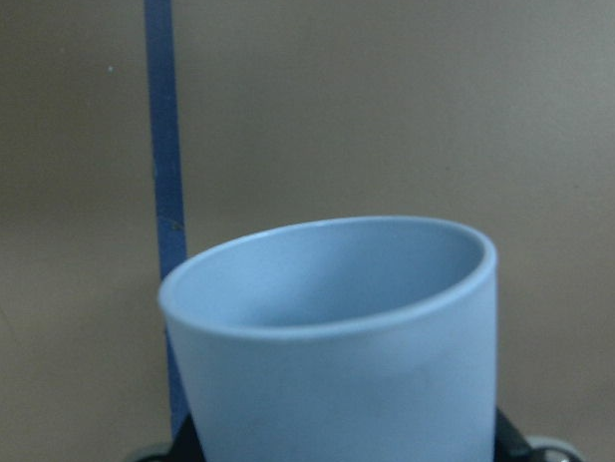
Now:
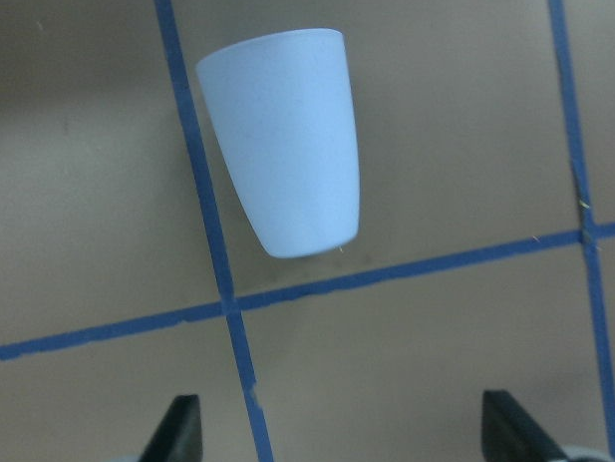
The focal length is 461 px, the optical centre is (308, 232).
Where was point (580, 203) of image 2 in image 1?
out of view
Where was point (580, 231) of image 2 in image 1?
out of view
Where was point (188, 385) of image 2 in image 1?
out of view
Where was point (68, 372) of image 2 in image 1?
out of view
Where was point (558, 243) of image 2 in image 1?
out of view
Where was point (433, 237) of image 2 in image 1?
out of view
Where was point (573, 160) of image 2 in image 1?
out of view
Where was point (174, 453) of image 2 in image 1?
on the gripper
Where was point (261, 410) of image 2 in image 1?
out of view
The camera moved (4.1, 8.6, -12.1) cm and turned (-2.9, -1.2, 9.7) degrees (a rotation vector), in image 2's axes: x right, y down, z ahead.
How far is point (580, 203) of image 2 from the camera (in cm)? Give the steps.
Same point in image 1: out of view, so can't triangulate
Estimated depth ≈ 30.4 cm
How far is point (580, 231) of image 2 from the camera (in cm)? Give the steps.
Same point in image 1: out of view, so can't triangulate
Estimated depth ≈ 30.6 cm
